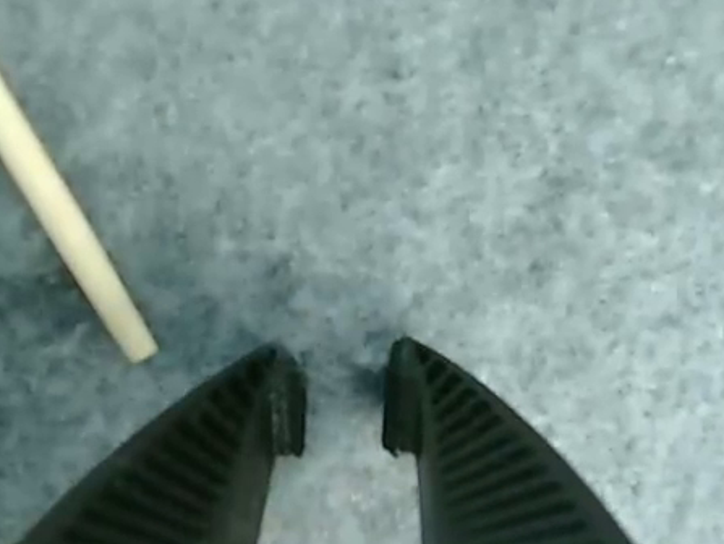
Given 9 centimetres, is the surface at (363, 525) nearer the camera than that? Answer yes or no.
No
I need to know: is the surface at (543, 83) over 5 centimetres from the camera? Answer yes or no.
Yes
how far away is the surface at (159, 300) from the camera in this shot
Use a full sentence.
From the viewpoint of this photo, the surface at (159, 300) is 11.4 centimetres away.
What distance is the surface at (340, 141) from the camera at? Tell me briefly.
The scene depth at the surface at (340, 141) is 11.3 centimetres.
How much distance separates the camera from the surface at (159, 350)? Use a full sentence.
The estimated depth of the surface at (159, 350) from the camera is 11.5 centimetres.
